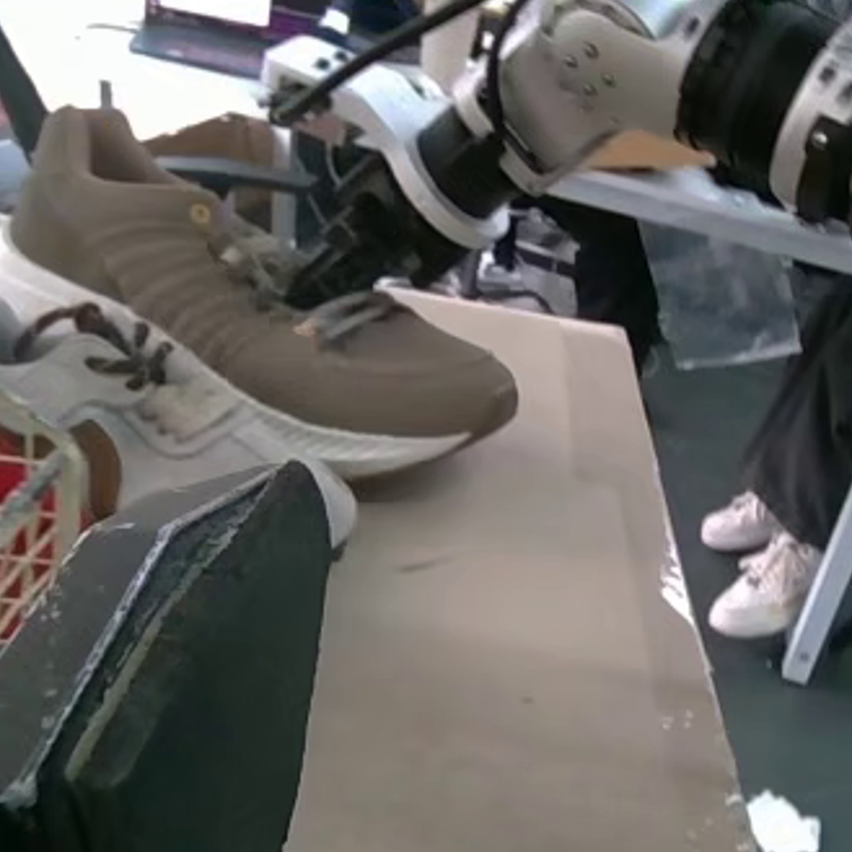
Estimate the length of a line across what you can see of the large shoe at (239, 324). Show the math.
Physical size: about 21.3 cm
Opposite edges: (26, 187), (439, 454)
Size in the image = sqrt((439 - 26)^2 + (454 - 187)^2) = 492 px
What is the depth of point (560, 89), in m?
0.384
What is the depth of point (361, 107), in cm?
41.2
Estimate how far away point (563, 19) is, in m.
0.363
